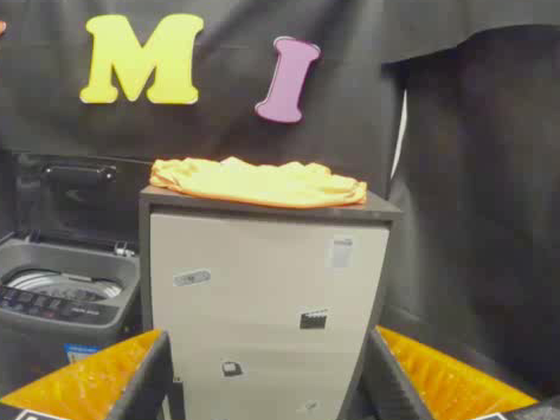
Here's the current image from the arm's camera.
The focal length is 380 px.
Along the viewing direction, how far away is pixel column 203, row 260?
54.6 cm
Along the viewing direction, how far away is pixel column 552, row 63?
51.2 cm
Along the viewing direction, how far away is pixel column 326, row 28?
105.2 cm
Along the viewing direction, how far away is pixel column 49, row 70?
93.5 cm
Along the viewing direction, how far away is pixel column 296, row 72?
108.3 cm
